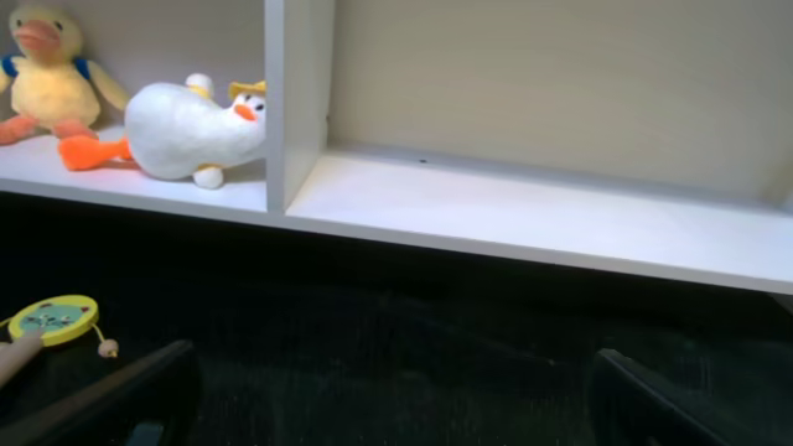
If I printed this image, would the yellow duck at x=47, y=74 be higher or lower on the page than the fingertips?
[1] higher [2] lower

1

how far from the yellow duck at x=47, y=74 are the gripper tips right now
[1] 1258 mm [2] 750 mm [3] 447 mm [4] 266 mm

3

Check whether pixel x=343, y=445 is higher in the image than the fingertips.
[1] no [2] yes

1

